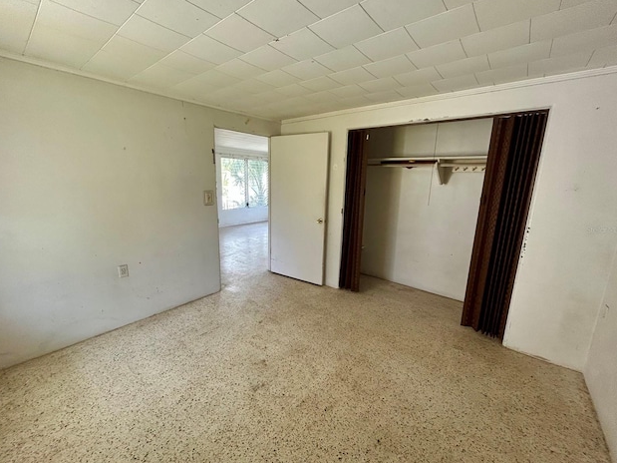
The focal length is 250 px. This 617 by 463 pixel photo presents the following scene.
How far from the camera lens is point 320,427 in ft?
4.84

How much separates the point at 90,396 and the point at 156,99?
242cm

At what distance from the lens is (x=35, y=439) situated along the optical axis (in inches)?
53.5

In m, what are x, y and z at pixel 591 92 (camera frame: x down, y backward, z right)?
(-0.95, -1.76, 1.94)

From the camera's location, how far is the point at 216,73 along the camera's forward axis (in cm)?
189

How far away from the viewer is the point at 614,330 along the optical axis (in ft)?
5.35

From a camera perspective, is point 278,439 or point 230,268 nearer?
point 278,439

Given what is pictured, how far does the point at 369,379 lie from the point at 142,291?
222 centimetres

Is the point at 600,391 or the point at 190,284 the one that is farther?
the point at 190,284

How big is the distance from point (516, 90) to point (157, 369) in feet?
11.4

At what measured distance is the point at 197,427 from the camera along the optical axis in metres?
1.45

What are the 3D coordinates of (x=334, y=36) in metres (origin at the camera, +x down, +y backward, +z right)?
(-1.06, -1.37, 0.14)

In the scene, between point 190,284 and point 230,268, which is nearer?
point 190,284

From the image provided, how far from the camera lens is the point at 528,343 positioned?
2173 millimetres

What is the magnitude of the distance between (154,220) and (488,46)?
114 inches

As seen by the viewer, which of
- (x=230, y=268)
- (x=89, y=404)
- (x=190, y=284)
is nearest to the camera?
(x=89, y=404)

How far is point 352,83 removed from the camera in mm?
2067

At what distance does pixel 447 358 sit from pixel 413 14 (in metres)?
2.32

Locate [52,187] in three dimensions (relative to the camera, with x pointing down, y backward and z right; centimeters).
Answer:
(-34, -188, -193)

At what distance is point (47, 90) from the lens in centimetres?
179

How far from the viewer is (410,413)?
1.59m

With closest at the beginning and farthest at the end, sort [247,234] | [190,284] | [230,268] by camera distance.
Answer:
[190,284] → [230,268] → [247,234]

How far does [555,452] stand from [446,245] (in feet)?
6.79
